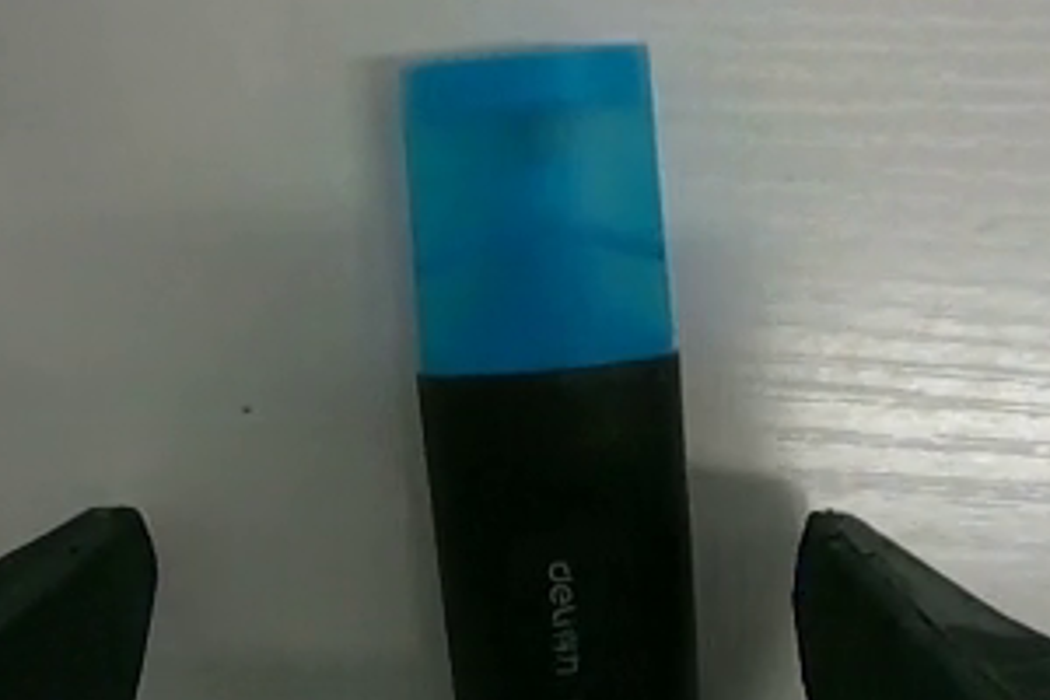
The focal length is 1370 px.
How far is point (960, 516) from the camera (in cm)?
15.8
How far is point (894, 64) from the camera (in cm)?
15.4
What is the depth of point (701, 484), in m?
0.157
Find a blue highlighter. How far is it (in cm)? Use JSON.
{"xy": [537, 218], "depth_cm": 13.9}
